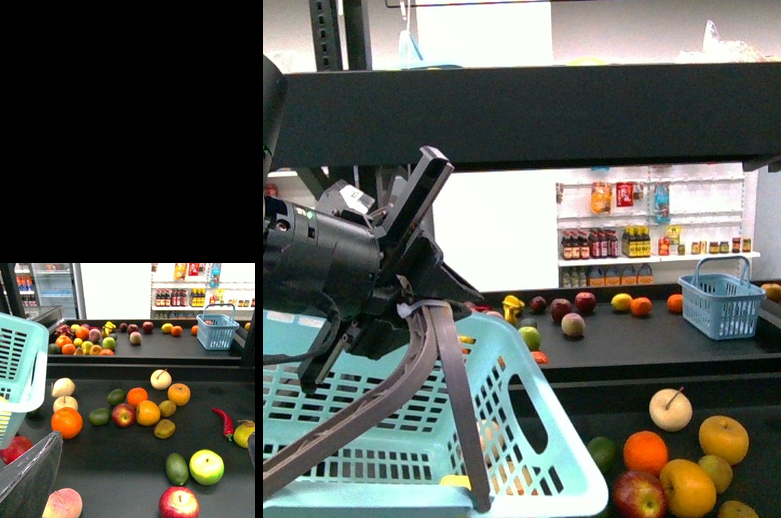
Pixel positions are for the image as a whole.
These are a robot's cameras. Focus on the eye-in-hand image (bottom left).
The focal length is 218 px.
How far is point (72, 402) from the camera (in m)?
0.781
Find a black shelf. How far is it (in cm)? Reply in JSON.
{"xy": [125, 476], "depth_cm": 58.9}
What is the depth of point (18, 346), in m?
0.553
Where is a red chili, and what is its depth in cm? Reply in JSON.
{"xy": [227, 423], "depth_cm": 73.9}
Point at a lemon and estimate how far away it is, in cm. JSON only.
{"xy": [245, 433], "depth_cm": 65.7}
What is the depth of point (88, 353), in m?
1.364
